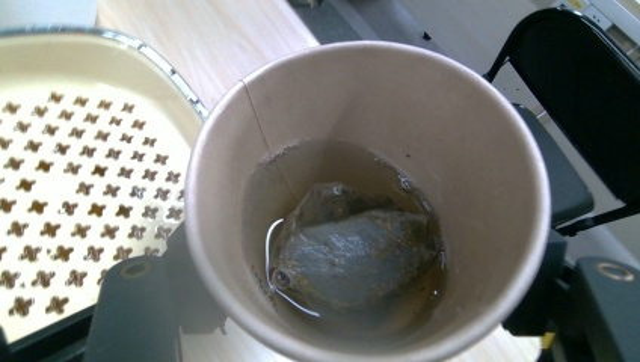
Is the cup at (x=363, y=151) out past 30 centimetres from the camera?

Nope.

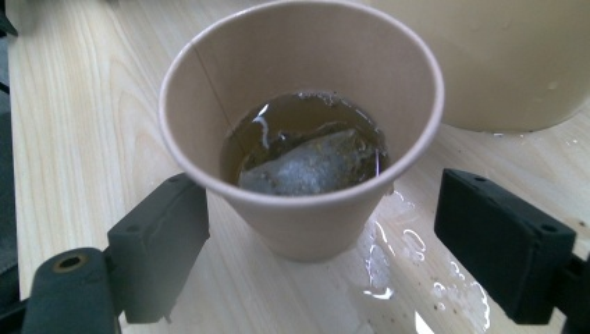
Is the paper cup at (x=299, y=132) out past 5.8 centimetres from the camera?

Yep.

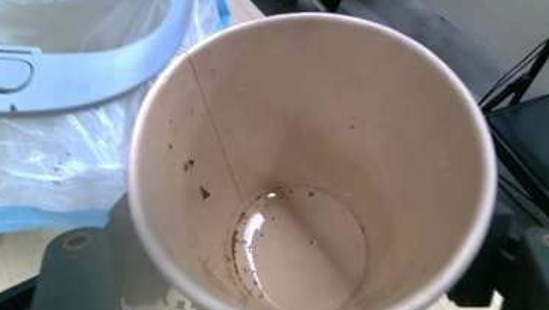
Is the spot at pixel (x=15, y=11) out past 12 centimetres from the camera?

Yep.

